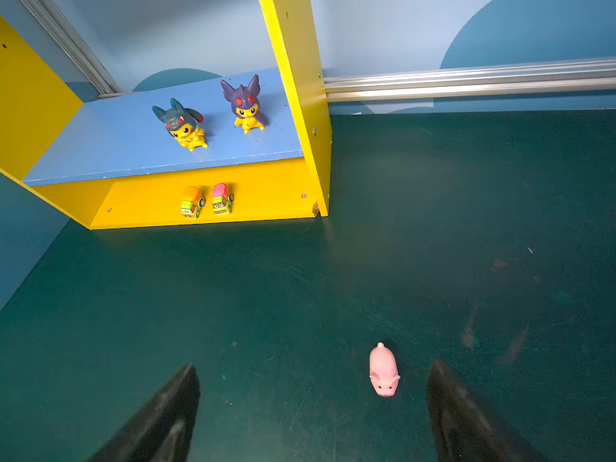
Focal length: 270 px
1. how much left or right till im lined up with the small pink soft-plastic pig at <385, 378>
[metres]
0.090 metres right, more or less.
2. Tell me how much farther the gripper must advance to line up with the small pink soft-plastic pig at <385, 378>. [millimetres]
That'd be 140 millimetres.
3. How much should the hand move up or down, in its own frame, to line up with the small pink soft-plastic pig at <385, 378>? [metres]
The gripper should go 0.191 metres down.
